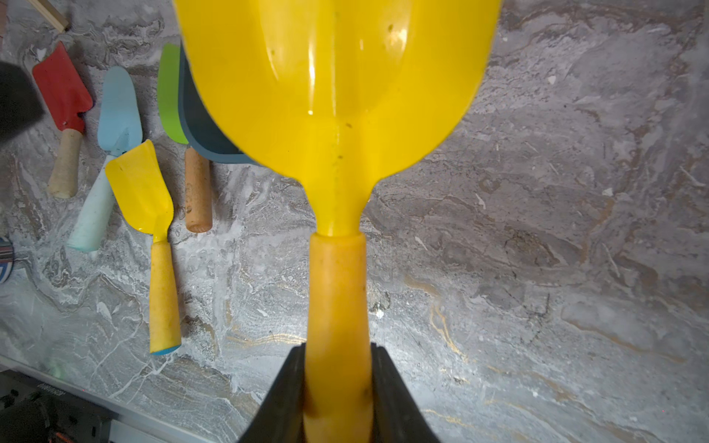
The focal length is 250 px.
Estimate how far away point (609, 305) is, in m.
0.171
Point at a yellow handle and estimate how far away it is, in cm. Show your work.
Position in the image: (338, 354)
Endpoints: (307, 337), (369, 337)
Span in the image = 369 - 307 = 62 px
Actual span ≈ 1.8 cm
Distance = focal length · actual span / span in the image = 250 · 1.8 / 62 = 7.3 cm
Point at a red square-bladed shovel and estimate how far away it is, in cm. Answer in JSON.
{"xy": [67, 99], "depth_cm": 32.0}
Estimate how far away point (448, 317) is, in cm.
19.7
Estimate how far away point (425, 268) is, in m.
0.203
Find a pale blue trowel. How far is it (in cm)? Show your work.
Position in the image: (119, 119)
Endpoints: (91, 250), (130, 78)
Span in the image = √((130 - 91)² + (250 - 78)²) = 176 px
Actual span ≈ 18.5 cm
Distance = focal length · actual span / span in the image = 250 · 18.5 / 176 = 26.3 cm
